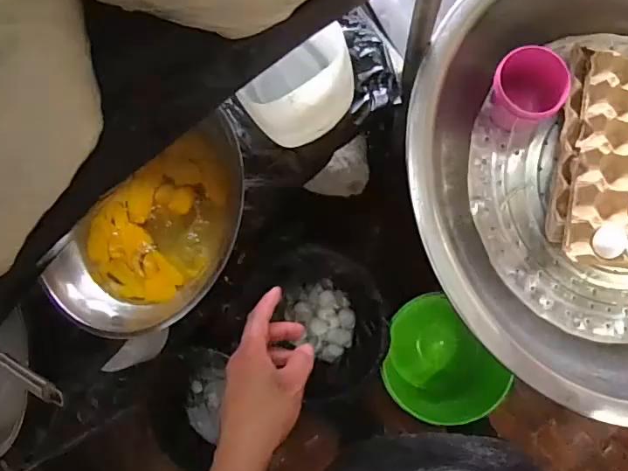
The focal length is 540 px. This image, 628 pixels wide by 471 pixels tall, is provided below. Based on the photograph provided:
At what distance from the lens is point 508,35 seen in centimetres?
68.6

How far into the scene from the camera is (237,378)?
18.18 inches

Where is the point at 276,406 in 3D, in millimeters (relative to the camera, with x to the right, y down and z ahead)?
(-37, 141, 444)

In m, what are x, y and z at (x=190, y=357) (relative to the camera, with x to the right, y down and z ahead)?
(-0.274, 0.245, 1.116)

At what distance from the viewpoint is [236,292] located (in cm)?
113.9

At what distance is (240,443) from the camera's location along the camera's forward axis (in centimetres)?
42.2

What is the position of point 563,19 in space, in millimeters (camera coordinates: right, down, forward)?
(356, -347, 724)

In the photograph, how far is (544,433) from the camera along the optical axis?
4.176 feet

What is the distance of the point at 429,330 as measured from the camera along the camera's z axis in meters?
1.35

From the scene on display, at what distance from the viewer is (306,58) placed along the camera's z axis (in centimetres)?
66.6

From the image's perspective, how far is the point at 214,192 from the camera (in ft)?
2.23

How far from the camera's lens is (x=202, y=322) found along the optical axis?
3.716ft
